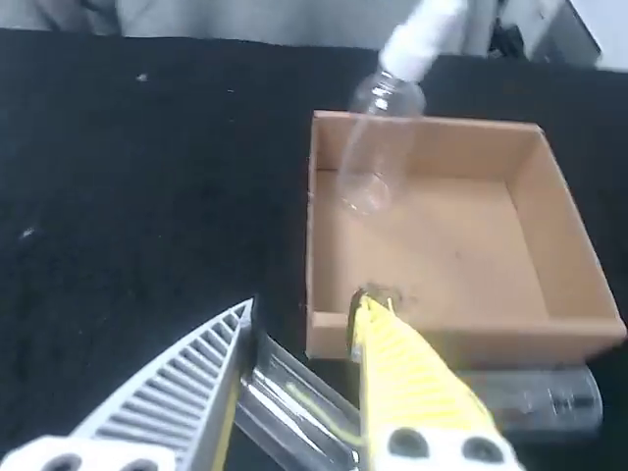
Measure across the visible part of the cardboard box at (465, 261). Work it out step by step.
Physical size ≈ 16.1 cm
Opposite edges: (460, 366), (474, 120)
Size in pixels = √((474 − 460)² + (366 − 120)²) = 246 px
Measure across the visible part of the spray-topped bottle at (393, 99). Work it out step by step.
Physical size ≈ 4.3 cm
Opposite edges: (358, 87), (423, 110)
Size in pixels = √((423 − 358)² + (110 − 87)²) = 69 px
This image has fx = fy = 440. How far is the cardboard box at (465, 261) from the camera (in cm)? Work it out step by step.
Distance = focal length × physical size / size in pixels = 440 × 16.1 / 246 = 28.8 cm
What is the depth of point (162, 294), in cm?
27.9
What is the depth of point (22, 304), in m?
0.273
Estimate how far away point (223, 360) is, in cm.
10.1
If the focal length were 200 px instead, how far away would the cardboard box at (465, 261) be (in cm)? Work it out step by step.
Distance = focal length × physical size / size in pixels = 200 × 16.1 / 246 = 13.1 cm
